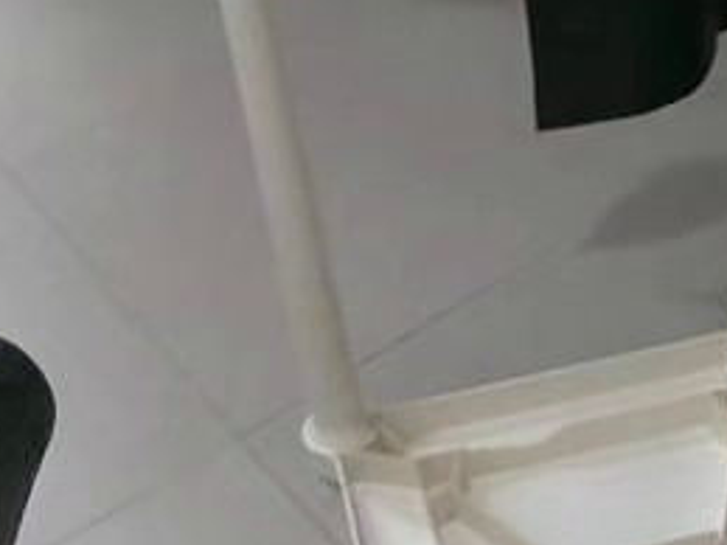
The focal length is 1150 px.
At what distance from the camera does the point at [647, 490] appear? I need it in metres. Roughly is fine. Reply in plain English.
The point at [647, 490] lies at roughly 0.77 metres from the camera.
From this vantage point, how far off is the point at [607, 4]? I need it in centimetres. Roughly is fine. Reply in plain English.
The depth of the point at [607, 4] is 83 centimetres.
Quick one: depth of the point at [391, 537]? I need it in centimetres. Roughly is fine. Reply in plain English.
The distance from the camera to the point at [391, 537] is 77 centimetres.
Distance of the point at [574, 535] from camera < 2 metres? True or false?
True.
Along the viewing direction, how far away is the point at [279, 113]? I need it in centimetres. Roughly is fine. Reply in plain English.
The point at [279, 113] appears at a camera distance of 66 centimetres.
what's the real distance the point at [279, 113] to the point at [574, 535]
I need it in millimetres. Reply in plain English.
Measured point to point, the point at [279, 113] and the point at [574, 535] are 330 millimetres apart.
